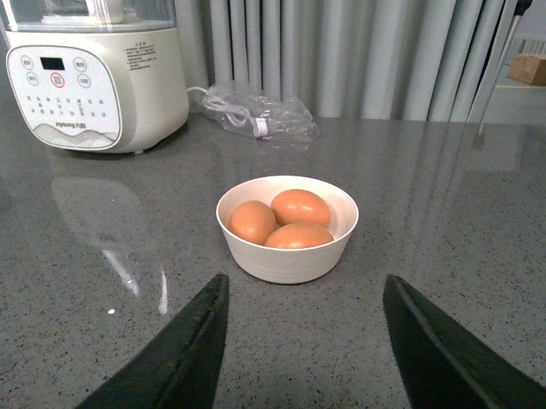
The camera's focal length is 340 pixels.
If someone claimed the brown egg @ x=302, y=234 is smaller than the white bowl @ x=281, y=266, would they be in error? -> No.
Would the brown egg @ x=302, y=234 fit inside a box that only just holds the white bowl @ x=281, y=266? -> Yes.
